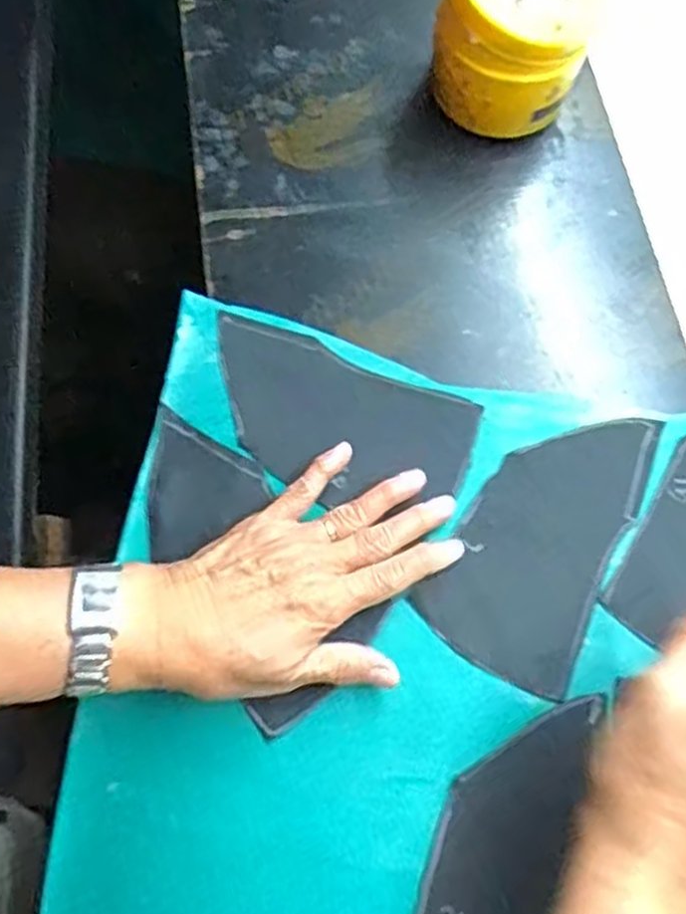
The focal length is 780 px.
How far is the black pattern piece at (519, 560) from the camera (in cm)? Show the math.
Opposite edges: (641, 421), (533, 696)
Physical span ≈ 16.8 cm
Apparent span = √((641 − 533)² + (696 − 421)²) = 295 px
Distance = focal length × physical span ÷ apparent span = 780 × 16.8 ÷ 295 = 44.4 cm
